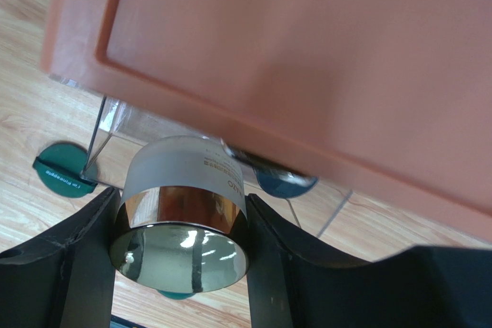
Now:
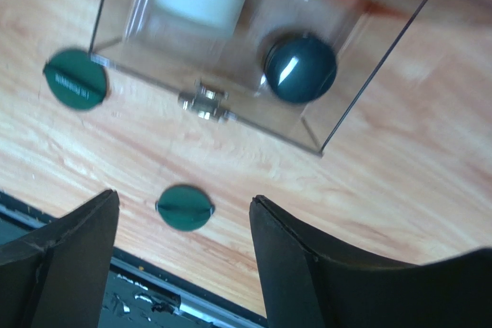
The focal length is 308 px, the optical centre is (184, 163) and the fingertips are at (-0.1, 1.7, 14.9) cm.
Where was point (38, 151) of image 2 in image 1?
[29, 231]
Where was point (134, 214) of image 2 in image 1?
[127, 284]
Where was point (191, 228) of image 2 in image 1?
[185, 296]
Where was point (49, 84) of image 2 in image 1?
[39, 175]
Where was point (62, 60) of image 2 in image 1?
[52, 154]
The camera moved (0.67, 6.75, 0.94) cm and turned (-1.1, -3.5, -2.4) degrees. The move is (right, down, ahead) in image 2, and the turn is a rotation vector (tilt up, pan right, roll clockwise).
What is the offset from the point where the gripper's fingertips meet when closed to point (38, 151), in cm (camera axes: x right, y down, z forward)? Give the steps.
In image 1: (29, 231)
Lens distortion: small
With the camera's turn undone = (29, 231) rotated by (1.1, 3.5, 2.4) degrees = (50, 217)
Disparity in y = 217 - 151 = 66 px
Pixels from centre = 217 - 163 = 54 px
Depth = (focal length × move down - pixels from centre × move ahead) / disparity = (308 × 6.75 - 54 × 0.94) / 66 = (2079 - 50.76) / 66 = 2028.24 / 66 = 30.7 cm
Right of the camera = (x - centre x) × depth / focal length = (38 - 184) × 30.7 / 308 = -14.6 cm
Down from the camera = (y - centre y) × depth / focal length = (151 - 163) × 30.7 / 308 = -1.2 cm
From the fingertips = (right, down, depth) - fingertips = (-14.6, -1.2, 30.7) - (-0.1, 1.7, 14.9) = (-14.5, -2.9, 15.8) cm
If I closed now, would that point be between the fingertips? no
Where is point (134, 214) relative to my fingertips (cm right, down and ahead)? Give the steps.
In image 1: (127, 284)
Lens distortion: small
With the camera's turn undone = (127, 284) rotated by (1.1, 3.5, 2.4) degrees = (142, 274)
Disparity in y = 274 - 214 = 60 px
Pixels from centre = 274 - 163 = 111 px
Depth = (focal length × move down - pixels from centre × move ahead) / disparity = (308 × 6.75 - 111 × 0.94) / 60 = (2079 - 104.34) / 60 = 1974.66 / 60 = 32.9 cm
Right of the camera = (x - centre x) × depth / focal length = (134 - 184) × 32.9 / 308 = -5.3 cm
Down from the camera = (y - centre y) × depth / focal length = (214 - 163) × 32.9 / 308 = 5.4 cm
From the fingertips = (right, down, depth) - fingertips = (-5.3, 5.4, 32.9) - (-0.1, 1.7, 14.9) = (-5.2, 3.7, 18.0) cm
If I closed now, would that point be between the fingertips? no
